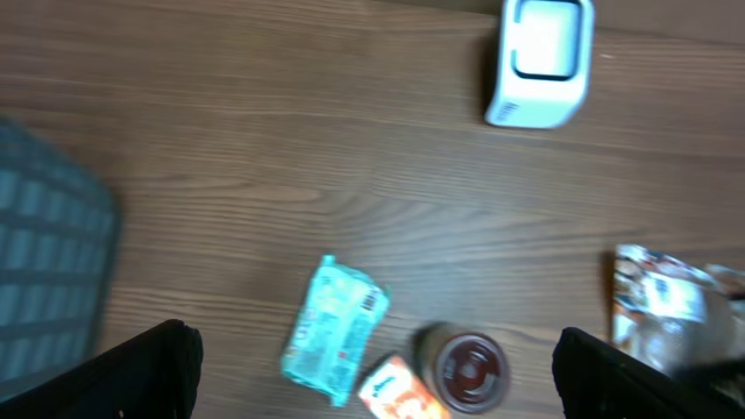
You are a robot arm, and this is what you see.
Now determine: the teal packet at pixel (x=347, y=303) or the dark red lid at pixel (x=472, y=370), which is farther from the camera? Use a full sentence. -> Of the teal packet at pixel (x=347, y=303) and the dark red lid at pixel (x=472, y=370), the one farther from the camera is the teal packet.
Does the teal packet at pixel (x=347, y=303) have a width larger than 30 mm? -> yep
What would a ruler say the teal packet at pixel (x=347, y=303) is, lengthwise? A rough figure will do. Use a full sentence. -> The object referred to as the teal packet at pixel (x=347, y=303) is roughly 12 cm long.
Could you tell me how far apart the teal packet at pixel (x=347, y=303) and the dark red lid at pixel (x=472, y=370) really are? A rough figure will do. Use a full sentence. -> In the real scene, the teal packet at pixel (x=347, y=303) and the dark red lid at pixel (x=472, y=370) are separated by 13 cm, point to point.
